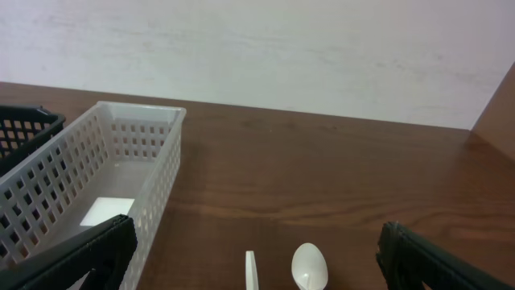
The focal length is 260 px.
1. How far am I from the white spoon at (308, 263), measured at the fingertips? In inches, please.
About 8 inches
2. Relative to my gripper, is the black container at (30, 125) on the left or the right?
Left
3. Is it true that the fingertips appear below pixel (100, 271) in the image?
No
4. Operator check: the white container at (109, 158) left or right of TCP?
Left
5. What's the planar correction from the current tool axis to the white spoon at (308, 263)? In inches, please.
Right: 2 inches, down: 6 inches
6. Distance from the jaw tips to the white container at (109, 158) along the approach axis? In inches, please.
About 11 inches
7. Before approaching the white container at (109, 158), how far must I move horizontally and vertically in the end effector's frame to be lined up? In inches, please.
Left: 9 inches, down: 4 inches
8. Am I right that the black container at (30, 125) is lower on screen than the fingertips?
No
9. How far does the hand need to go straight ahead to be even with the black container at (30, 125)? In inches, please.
About 9 inches
